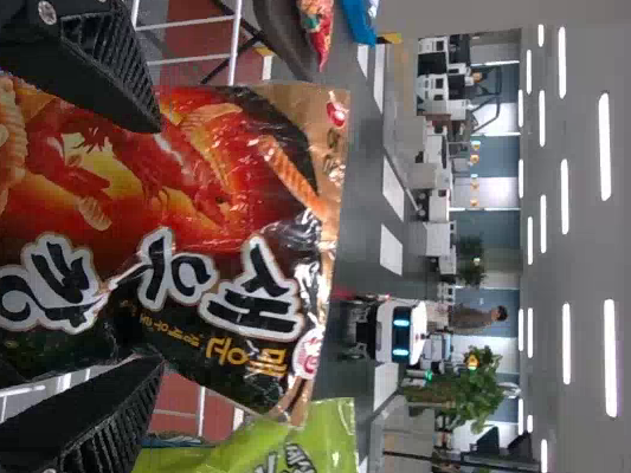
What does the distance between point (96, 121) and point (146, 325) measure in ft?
0.296

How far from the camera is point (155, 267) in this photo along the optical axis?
197 mm

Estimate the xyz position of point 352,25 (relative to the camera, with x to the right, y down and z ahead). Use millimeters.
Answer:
(124, -707, 1557)

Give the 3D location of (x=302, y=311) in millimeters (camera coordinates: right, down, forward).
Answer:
(-6, 34, 209)

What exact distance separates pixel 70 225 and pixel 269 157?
85mm

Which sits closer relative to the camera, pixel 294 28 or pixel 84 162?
pixel 84 162

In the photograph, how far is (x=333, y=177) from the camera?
228mm

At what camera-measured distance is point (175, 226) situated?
19.2 centimetres

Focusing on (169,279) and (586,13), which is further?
(586,13)

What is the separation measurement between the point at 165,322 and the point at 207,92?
0.357 feet

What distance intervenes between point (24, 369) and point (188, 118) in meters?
0.126

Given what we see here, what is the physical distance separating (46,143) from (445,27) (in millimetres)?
2169

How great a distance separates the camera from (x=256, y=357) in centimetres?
20.8

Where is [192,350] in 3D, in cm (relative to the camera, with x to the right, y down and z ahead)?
(-5.4, 5.1, 20.8)

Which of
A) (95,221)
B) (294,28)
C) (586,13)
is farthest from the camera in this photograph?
(586,13)

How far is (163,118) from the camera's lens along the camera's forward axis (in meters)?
0.209

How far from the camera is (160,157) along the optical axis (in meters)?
0.201

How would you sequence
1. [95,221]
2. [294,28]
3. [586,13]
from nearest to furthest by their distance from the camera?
[95,221]
[294,28]
[586,13]

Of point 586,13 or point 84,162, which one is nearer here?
point 84,162

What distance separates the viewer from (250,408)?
0.722 feet

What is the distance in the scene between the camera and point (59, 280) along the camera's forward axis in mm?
185

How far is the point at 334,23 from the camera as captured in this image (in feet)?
4.553

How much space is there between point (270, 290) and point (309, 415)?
0.083 m
